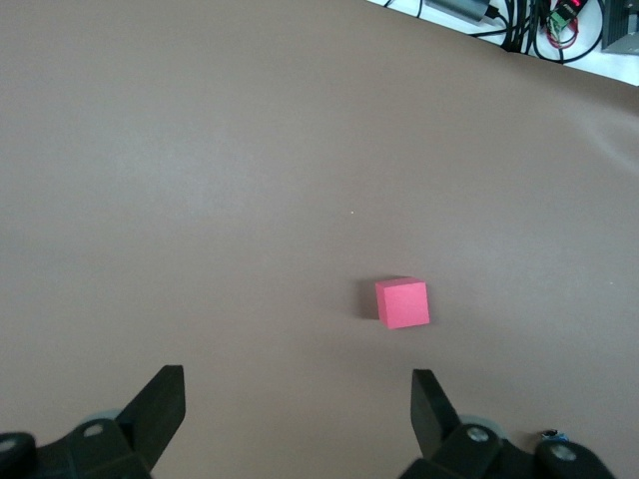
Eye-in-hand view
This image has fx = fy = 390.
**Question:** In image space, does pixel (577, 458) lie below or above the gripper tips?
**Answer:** Below.

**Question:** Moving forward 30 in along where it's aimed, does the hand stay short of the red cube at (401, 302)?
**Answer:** No.

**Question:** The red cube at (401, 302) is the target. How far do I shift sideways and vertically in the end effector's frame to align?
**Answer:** Right 5 in; down 2 in.

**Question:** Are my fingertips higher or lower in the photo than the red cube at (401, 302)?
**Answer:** Lower.

